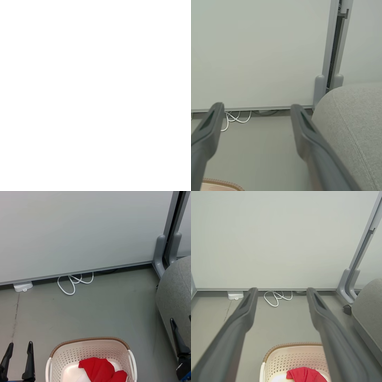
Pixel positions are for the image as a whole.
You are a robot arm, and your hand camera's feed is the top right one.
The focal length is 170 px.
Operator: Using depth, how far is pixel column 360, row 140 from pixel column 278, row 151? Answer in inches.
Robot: 17.9 inches
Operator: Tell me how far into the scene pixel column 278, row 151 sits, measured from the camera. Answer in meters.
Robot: 0.714 meters
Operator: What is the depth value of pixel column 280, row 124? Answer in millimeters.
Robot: 859 millimeters
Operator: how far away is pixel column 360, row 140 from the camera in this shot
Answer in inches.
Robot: 12.6 inches
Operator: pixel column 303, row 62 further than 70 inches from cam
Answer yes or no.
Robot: no
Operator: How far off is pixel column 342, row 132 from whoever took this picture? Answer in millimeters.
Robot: 359 millimeters
